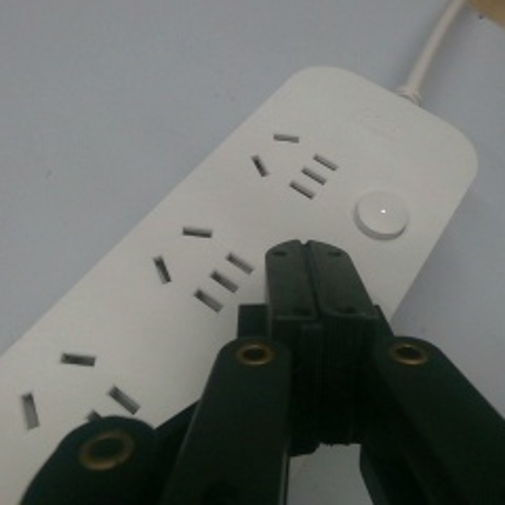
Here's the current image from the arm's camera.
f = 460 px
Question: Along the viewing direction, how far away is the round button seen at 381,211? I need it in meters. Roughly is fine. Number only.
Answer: 0.13

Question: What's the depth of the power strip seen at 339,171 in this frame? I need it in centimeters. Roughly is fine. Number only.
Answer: 13

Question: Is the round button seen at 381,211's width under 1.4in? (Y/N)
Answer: Y.

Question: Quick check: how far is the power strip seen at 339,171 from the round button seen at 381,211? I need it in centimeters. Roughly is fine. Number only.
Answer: 2

